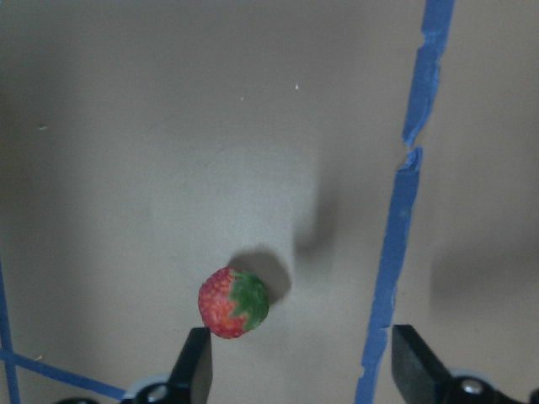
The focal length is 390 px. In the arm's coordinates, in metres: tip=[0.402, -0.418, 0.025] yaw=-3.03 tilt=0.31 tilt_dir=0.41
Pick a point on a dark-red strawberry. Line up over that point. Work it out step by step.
Dark-red strawberry: pixel (232, 296)
Where the gripper would land: (315, 309)
Offset right in the picture ≈ -0.032 m
Offset up in the picture ≈ 0.015 m
Picture right, in the arm's axes = (cos(yaw), sin(yaw)) = (cos(-3.03), sin(-3.03)) = (-0.994, -0.111)
Picture up, in the arm's axes = (-sin(yaw), cos(yaw)) = (0.111, -0.994)
Move = offset right * picture right + offset up * picture up = -0.032 * (-0.994, -0.111) + 0.015 * (0.111, -0.994) = (0.033, -0.011) m
Target = tip + move = (0.402, -0.418) + (0.033, -0.011) = (0.435, -0.429) m
Distance to move = sqrt(0.033^2 + (-0.011)^2) = 0.035 m
Lined up before moving (within 0.02 m)? 0.035 >= 0.02, so no
